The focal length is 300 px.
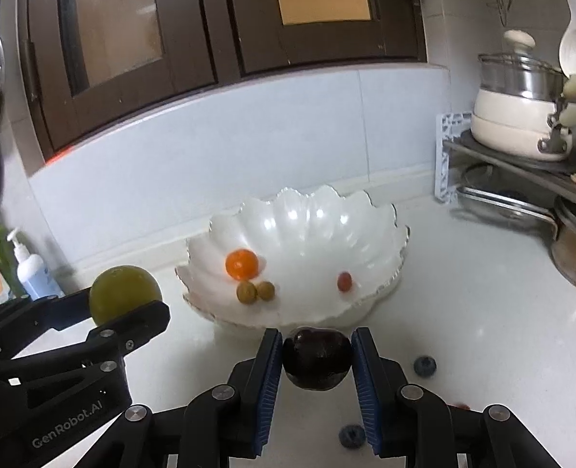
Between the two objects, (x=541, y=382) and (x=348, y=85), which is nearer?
(x=541, y=382)

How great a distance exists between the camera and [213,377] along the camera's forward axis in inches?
11.22

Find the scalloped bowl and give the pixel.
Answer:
[360,296]

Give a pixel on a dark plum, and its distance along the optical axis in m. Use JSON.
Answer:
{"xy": [316, 357], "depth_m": 0.106}

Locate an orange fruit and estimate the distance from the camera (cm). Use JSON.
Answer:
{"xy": [241, 263], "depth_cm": 39.1}

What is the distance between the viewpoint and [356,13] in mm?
435

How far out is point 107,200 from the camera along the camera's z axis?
0.434m

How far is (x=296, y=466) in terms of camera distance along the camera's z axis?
0.620 feet

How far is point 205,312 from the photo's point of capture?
286 mm

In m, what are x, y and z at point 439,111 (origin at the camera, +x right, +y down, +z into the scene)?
(0.276, -0.236, 0.471)

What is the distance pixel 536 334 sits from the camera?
0.227 m

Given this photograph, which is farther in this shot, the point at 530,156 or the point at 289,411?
the point at 530,156

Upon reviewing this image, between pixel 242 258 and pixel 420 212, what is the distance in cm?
31.4

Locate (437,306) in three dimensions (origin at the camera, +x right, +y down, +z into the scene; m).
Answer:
(0.172, 0.082, 0.305)

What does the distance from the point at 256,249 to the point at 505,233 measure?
15.96 inches

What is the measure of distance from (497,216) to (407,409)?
0.508 m

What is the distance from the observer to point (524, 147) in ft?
0.961

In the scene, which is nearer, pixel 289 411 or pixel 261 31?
pixel 289 411

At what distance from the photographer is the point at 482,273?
1.081ft

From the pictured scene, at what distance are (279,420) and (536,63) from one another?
20.52 inches
